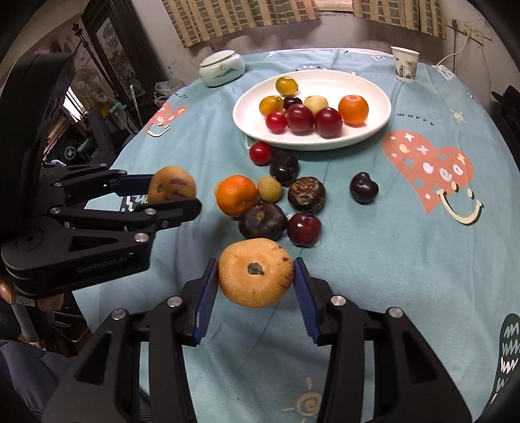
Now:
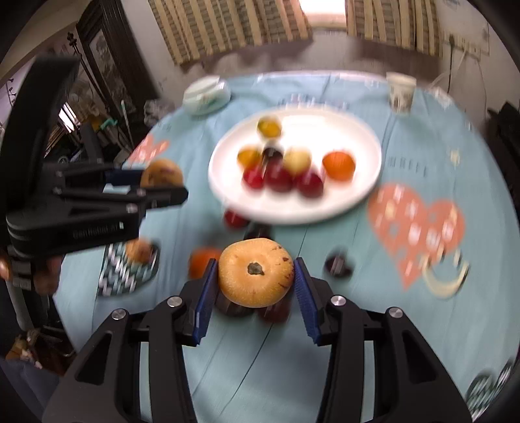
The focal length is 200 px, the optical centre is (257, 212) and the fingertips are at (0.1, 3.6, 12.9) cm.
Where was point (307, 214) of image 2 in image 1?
[330, 143]
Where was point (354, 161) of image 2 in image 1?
[367, 104]
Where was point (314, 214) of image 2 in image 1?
[336, 142]
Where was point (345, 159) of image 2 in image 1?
[360, 100]
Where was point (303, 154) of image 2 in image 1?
[321, 98]
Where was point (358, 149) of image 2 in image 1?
[370, 100]
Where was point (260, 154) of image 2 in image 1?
[281, 101]
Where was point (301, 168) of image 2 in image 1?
[320, 107]
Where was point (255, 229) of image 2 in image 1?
[281, 160]
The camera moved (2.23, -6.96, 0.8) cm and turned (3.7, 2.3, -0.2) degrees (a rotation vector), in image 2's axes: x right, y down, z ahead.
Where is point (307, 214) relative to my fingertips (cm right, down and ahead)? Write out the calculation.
In image 1: (330, 143)
Lens distortion: too large to triangulate
Estimated depth ≈ 20.1 cm
Right of the camera ≈ 5.2 cm
Down from the camera ≈ 0.2 cm
Offset = (right, down, depth) − fingertips = (5.2, 0.2, 20.1) − (0.1, 3.6, 12.9) = (5.1, -3.4, 7.2) cm
Between the fingers? no
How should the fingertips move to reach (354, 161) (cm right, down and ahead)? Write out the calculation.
In image 1: (367, 104)
Lens distortion: too large to triangulate
Estimated depth ≈ 22.1 cm
Right of the camera ≈ 12.0 cm
Down from the camera ≈ -6.4 cm
Offset = (right, down, depth) − fingertips = (12.0, -6.4, 22.1) − (0.1, 3.6, 12.9) = (11.9, -10.0, 9.2) cm
Between the fingers? no
